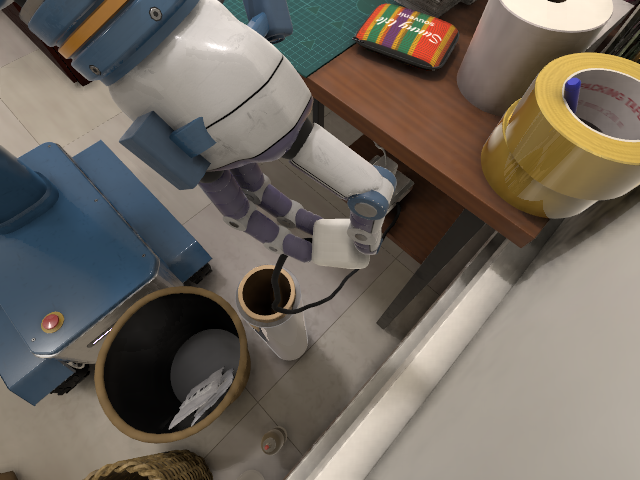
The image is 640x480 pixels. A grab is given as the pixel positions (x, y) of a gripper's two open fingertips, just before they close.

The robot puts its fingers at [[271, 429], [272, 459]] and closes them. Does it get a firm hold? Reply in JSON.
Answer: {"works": true}

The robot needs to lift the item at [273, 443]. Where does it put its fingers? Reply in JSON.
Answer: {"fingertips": [[259, 432], [280, 456]]}

